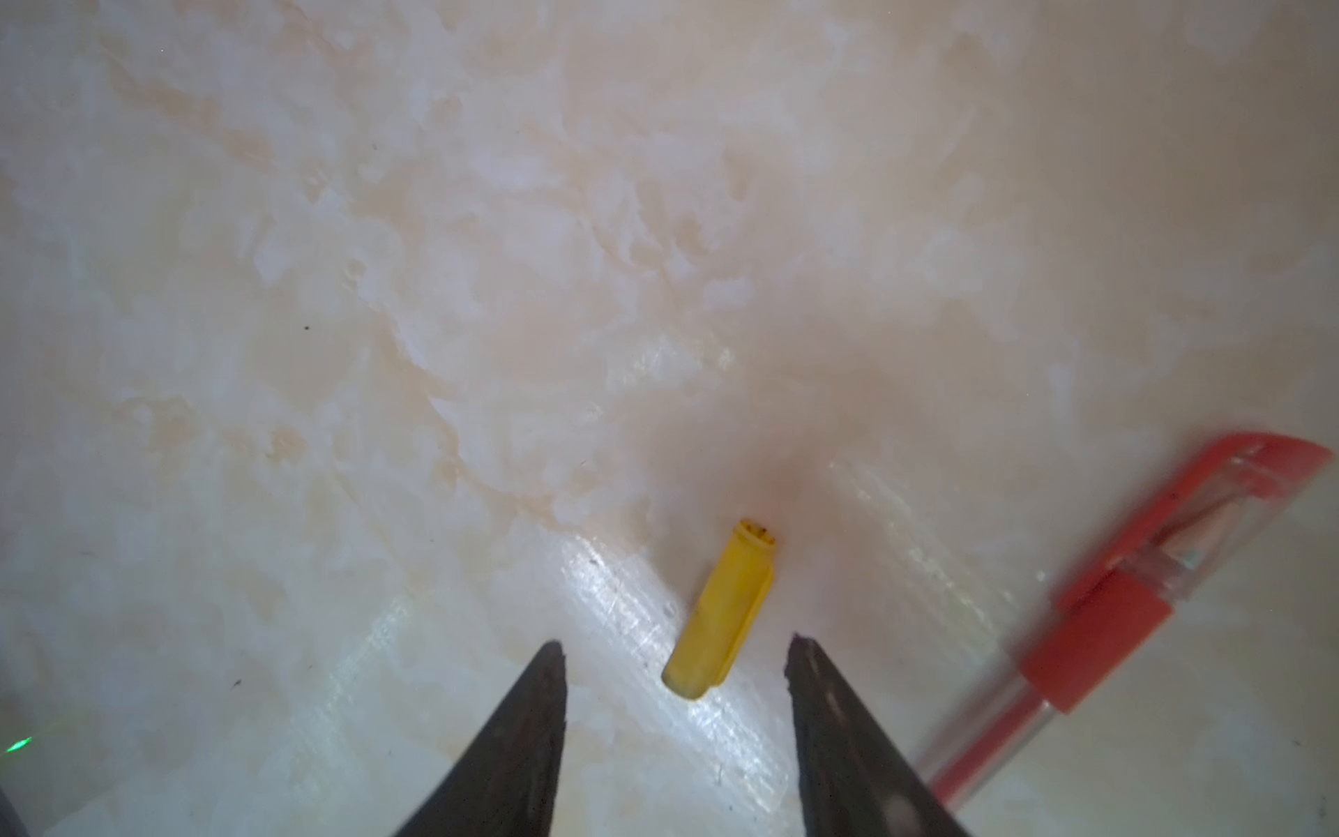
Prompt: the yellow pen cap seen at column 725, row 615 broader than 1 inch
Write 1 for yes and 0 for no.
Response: 0

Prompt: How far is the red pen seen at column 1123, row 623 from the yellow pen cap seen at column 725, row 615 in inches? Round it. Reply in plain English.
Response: I'd say 3 inches.

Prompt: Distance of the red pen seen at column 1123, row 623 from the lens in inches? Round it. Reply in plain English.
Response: The depth is 4 inches.

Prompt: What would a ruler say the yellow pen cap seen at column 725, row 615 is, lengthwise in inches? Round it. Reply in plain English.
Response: I'd guess 2 inches.

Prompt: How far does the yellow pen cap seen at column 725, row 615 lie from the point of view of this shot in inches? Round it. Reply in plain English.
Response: Approximately 5 inches.

